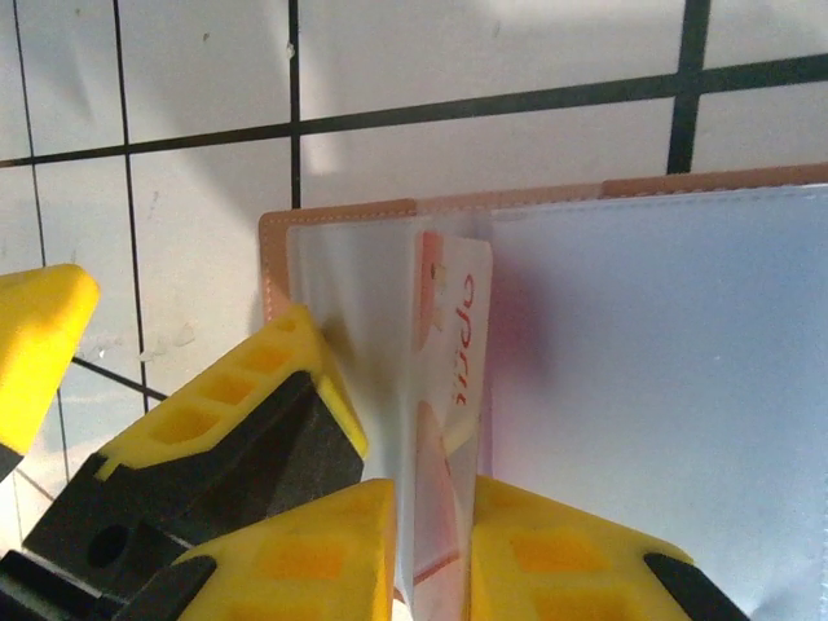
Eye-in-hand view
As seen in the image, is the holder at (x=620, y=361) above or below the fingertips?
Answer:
above
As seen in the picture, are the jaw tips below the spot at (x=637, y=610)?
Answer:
no
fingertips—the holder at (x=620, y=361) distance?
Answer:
0.046 m
